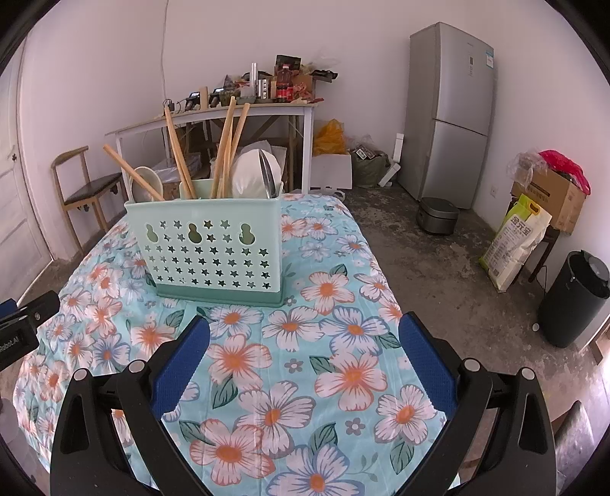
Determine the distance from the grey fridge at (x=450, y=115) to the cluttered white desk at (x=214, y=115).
About 167.1 centimeters

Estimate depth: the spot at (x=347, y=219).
About 47.0 centimeters

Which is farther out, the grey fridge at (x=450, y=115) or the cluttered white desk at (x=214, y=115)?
The grey fridge

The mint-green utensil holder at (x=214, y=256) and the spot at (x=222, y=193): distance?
About 7.2 centimeters

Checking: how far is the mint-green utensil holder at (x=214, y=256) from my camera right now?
About 24.9 centimeters

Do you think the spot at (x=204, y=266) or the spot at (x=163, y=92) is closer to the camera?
The spot at (x=204, y=266)

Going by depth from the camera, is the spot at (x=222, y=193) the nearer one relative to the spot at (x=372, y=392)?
No

